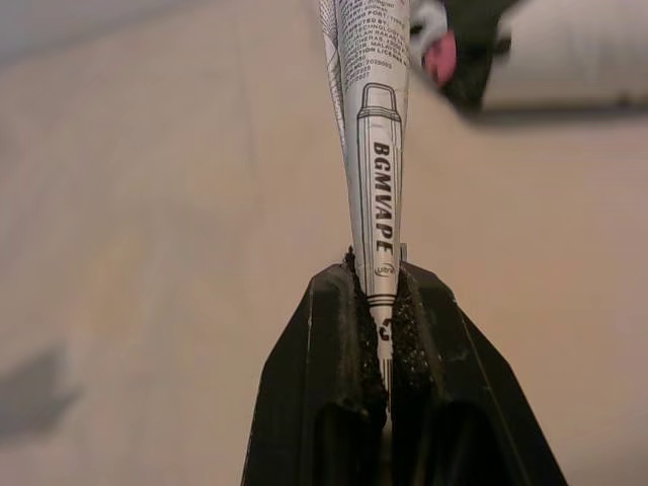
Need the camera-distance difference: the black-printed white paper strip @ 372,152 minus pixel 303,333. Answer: 2.3 cm, approximately.
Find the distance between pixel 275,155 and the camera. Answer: Around 37.3 cm.
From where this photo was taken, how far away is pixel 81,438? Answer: Its depth is about 23.8 cm.
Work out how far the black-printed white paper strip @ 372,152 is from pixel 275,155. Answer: Roughly 29.2 cm in a straight line.
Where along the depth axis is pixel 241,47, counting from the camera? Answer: 58.9 cm.
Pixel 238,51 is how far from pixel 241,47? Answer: 1.1 cm or so.
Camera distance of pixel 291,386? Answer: Maybe 6.1 cm.
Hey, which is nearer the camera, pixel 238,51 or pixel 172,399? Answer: Pixel 172,399 is nearer.
